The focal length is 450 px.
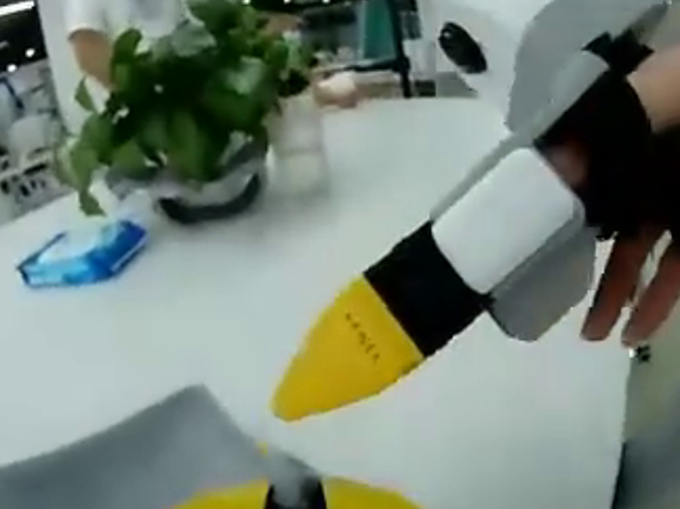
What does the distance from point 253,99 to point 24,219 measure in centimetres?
74.4

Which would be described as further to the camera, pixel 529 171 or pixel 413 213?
pixel 413 213

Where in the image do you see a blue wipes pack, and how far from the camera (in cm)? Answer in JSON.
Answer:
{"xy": [83, 251], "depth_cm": 49.3}

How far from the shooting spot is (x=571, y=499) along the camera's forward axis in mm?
180

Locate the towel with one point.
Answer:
(89, 507)

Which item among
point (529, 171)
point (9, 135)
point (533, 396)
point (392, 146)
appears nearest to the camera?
point (529, 171)

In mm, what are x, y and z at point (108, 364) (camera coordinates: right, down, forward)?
(-192, 91, 328)

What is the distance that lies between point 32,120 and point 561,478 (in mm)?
3622

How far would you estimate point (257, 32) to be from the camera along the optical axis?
577 mm

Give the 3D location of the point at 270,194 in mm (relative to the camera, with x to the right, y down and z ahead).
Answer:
(-107, -94, 687)

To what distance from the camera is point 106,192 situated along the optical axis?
0.934 m

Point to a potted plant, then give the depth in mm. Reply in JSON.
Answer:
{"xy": [194, 97], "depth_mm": 504}

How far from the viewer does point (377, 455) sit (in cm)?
22.9

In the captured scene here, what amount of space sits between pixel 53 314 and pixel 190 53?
1.142 feet

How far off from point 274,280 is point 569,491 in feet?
1.047

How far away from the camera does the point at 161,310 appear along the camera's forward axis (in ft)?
1.319

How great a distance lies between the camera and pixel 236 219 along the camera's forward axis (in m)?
0.606

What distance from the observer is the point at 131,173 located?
20.74 inches

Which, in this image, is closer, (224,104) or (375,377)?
(375,377)

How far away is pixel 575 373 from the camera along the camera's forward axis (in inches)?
10.32
